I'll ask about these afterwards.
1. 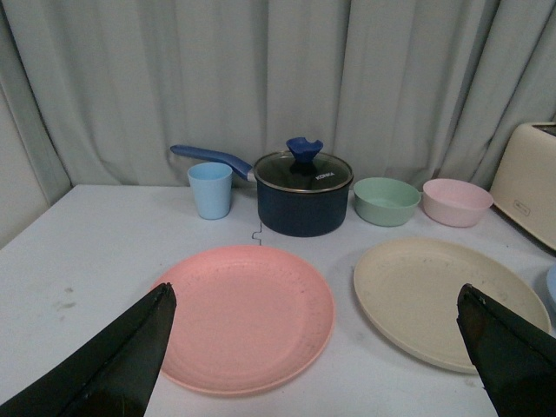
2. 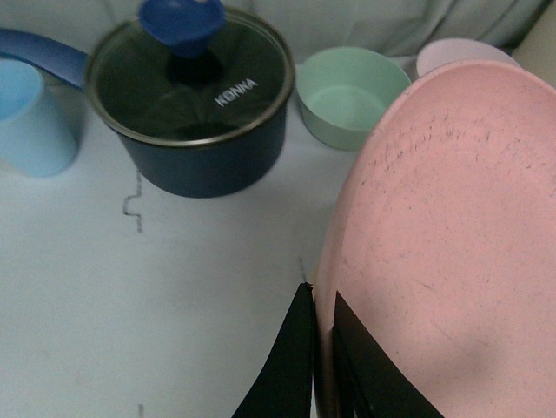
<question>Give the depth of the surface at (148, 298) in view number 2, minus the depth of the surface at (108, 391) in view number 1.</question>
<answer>8.4 inches</answer>
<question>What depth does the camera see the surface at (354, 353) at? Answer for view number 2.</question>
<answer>2.8 inches</answer>
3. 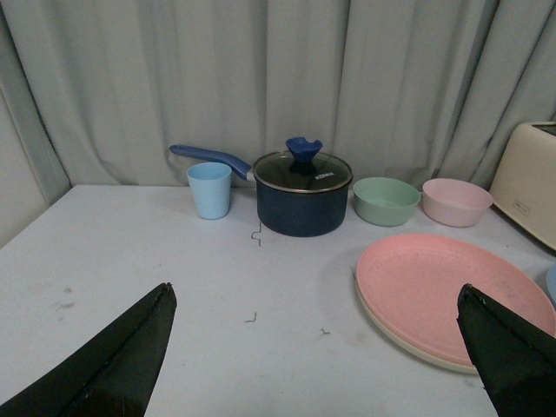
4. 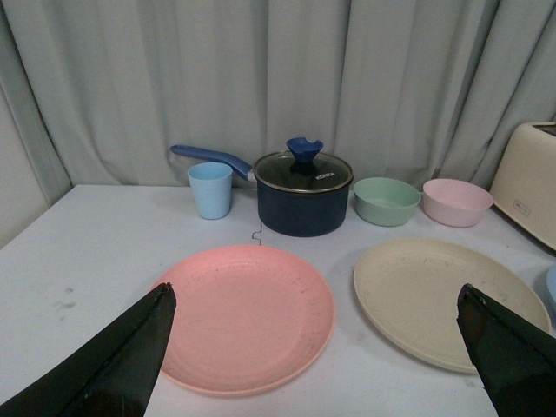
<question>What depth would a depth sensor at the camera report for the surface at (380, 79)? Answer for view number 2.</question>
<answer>14.8 inches</answer>
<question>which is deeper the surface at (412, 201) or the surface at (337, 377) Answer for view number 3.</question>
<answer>The surface at (412, 201)</answer>
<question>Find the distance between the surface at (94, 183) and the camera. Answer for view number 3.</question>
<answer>28.0 inches</answer>
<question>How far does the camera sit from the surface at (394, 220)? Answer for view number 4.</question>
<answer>23.5 inches</answer>
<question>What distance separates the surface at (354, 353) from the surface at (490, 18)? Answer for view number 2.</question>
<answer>18.2 inches</answer>
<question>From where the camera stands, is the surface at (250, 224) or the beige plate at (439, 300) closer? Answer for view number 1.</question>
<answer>The beige plate at (439, 300)</answer>
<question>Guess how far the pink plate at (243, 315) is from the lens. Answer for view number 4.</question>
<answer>16.7 inches</answer>
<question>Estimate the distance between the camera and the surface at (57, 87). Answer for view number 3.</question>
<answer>22.7 inches</answer>
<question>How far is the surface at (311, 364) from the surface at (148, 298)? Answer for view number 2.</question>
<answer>9.6 inches</answer>
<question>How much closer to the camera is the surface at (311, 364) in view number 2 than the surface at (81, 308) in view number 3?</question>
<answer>14.5 inches</answer>
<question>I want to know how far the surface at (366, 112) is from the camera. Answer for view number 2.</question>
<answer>15.3 inches</answer>
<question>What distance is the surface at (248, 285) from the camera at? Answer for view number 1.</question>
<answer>18.4 inches</answer>
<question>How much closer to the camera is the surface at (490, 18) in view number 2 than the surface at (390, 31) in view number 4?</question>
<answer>5.7 inches</answer>
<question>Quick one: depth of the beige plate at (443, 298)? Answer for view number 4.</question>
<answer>17.7 inches</answer>
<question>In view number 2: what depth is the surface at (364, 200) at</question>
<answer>5.0 inches</answer>
